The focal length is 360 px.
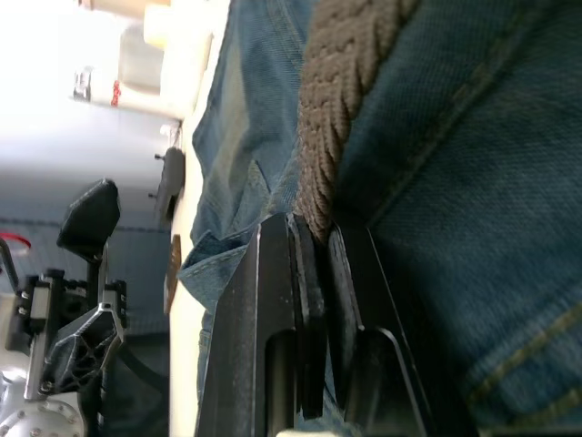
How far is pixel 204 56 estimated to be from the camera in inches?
21.89

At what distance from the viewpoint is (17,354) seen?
8.35 inches

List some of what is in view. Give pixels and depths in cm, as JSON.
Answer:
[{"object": "belt", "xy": [318, 173], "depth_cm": 7.5}]

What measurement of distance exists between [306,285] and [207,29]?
0.570 metres

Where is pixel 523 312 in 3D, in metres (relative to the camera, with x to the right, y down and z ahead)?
(0.044, 0.018, 0.066)

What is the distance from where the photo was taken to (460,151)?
0.075m

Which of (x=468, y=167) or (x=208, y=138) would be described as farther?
(x=208, y=138)

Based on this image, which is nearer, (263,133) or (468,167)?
(468,167)

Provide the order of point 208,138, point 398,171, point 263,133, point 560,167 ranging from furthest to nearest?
point 208,138, point 263,133, point 398,171, point 560,167

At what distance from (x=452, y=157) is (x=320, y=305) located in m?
0.044

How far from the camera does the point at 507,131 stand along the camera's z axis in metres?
0.069

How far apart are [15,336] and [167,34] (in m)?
0.480

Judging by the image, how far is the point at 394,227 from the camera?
3.44 inches

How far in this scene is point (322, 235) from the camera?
75mm

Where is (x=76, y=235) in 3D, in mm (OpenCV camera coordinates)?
(-147, 13, 244)

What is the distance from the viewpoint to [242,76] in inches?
8.69

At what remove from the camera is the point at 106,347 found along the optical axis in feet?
0.625

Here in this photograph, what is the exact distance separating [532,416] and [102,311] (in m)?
0.175
